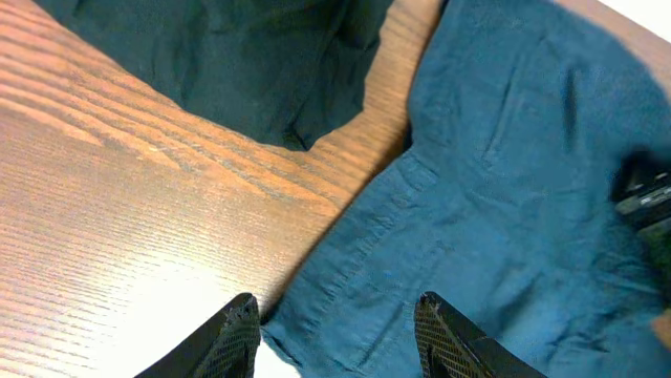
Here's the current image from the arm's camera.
Depth comparison of pixel (420, 194) and pixel (141, 295): the farther is pixel (420, 194).
Taking depth into account, pixel (141, 295) and pixel (282, 180) are 14.8 cm apart.
From the lens, pixel (607, 319) is about 39.9 cm away.
Measured from the camera, pixel (346, 57) is 28.2 cm away.
